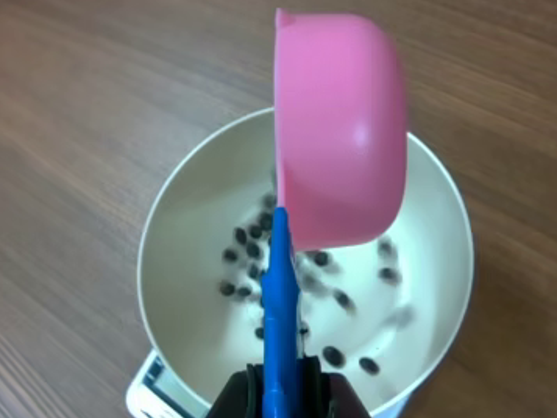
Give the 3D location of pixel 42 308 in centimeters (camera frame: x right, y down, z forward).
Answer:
(-18.2, 7.7, 39.3)

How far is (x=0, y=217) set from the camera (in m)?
0.435

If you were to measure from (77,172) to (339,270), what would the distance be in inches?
9.95

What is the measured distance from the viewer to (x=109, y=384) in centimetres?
35.7

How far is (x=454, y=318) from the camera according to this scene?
8.82 inches

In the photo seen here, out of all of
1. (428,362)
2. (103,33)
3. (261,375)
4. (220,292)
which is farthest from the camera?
(103,33)

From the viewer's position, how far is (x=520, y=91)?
0.360 meters

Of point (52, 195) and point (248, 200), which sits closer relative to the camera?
point (248, 200)

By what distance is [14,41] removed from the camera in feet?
1.681

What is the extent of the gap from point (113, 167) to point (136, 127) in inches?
1.59

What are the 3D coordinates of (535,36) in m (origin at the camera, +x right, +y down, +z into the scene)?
(0.193, -0.129, 0.372)

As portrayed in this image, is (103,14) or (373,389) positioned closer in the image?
(373,389)

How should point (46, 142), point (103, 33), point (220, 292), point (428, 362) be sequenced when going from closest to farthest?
point (428, 362) → point (220, 292) → point (46, 142) → point (103, 33)

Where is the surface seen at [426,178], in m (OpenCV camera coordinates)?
(0.076, -0.016, 0.259)

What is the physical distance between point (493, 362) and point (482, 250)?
0.071m

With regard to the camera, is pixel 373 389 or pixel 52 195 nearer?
pixel 373 389

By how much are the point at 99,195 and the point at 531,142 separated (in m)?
0.332

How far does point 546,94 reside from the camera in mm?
354

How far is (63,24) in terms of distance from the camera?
0.504 m

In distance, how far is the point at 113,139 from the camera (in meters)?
0.436

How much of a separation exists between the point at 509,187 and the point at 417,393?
0.489 ft

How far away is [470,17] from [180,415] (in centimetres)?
35.9

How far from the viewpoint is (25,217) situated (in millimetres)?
429
